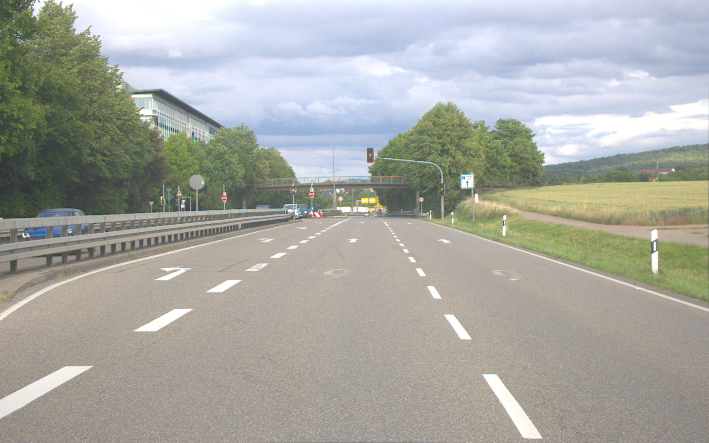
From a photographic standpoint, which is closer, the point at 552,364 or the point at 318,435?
the point at 318,435

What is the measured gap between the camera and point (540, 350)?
1297 centimetres

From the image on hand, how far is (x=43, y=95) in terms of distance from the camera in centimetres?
6023

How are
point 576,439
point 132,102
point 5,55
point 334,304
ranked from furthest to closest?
point 132,102 > point 5,55 > point 334,304 > point 576,439

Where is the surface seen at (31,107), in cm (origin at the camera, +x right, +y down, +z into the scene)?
(-1371, -467, 5414)

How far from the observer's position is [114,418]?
8747 millimetres

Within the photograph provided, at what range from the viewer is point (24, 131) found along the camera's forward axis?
178ft

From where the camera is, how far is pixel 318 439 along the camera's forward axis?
7988 mm

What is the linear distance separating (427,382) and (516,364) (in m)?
1.51

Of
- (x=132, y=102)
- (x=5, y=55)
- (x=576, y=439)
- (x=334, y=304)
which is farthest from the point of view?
(x=132, y=102)

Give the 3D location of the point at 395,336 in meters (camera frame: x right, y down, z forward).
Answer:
(0.48, 1.33, 14.15)

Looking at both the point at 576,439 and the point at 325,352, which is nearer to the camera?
the point at 576,439

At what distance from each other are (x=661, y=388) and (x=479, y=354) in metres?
2.62

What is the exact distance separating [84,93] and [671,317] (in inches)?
2447

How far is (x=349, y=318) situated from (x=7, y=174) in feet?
159

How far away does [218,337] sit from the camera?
45.8ft

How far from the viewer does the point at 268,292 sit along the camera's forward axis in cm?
2055

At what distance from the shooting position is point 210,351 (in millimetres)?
12705

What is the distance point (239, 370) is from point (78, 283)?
12159 mm

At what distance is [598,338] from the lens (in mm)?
14079

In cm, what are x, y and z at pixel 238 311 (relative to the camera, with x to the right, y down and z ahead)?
(-156, 130, 1738)

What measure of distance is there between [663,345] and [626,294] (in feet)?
24.0

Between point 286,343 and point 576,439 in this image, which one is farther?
point 286,343
